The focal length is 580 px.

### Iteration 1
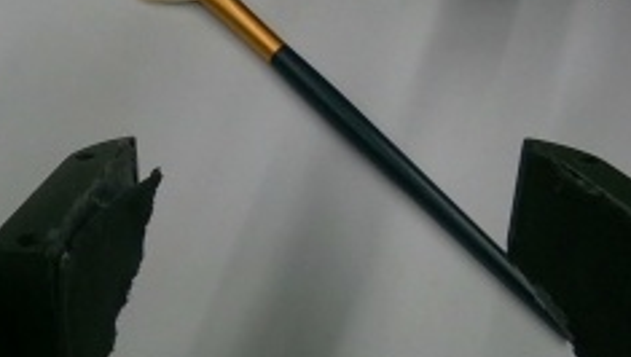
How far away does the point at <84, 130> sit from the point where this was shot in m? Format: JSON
{"answer_m": 0.153}

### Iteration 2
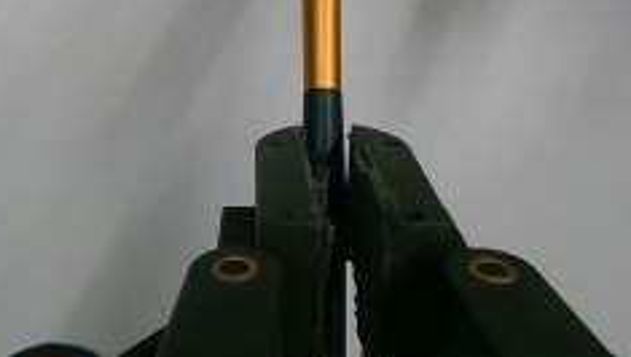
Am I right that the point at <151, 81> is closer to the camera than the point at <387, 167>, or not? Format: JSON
{"answer": false}
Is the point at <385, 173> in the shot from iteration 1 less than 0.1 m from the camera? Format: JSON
{"answer": false}

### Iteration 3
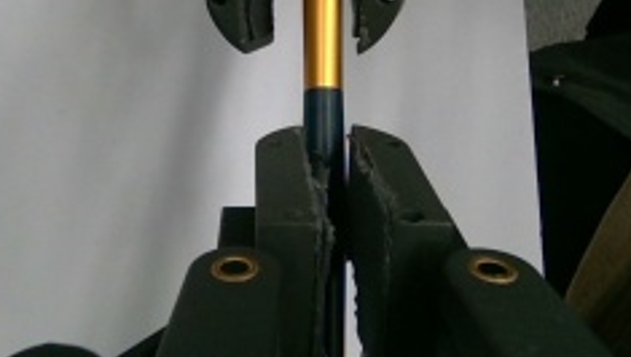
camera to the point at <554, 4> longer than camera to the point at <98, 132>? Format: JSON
{"answer": true}
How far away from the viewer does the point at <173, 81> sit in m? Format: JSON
{"answer_m": 0.212}
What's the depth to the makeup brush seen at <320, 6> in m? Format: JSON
{"answer_m": 0.094}
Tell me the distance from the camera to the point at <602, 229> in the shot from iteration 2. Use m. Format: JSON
{"answer_m": 0.191}
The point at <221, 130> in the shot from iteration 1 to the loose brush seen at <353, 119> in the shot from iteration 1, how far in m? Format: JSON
{"answer_m": 0.036}
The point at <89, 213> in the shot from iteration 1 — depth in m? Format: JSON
{"answer_m": 0.077}
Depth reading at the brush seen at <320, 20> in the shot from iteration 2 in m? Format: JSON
{"answer_m": 0.093}
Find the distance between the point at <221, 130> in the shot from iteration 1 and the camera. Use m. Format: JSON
{"answer_m": 0.159}
